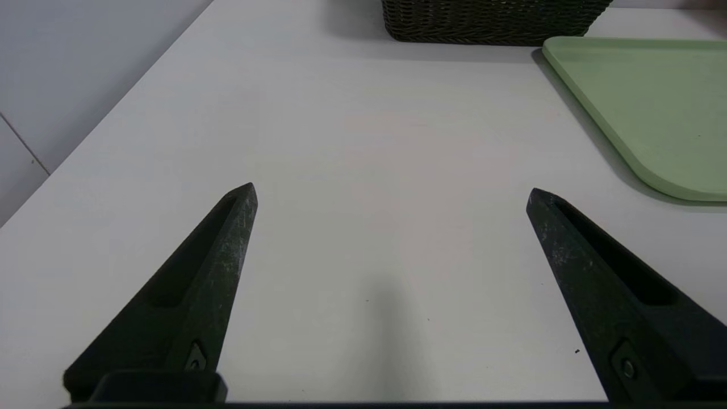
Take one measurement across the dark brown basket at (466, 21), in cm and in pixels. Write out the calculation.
Physical span ≈ 23.5 cm
Edge pixels: (385, 22), (592, 22)
Span in the image = 592 - 385 = 207 px
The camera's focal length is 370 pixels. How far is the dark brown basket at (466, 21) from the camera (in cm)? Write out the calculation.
Distance = focal length · physical span / span in the image = 370 · 23.5 / 207 = 42.0 cm
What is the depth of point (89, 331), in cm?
17.9
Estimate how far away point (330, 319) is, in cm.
18.6
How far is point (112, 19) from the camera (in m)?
0.33
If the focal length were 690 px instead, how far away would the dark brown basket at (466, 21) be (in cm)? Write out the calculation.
Distance = focal length · physical span / span in the image = 690 · 23.5 / 207 = 78.3 cm
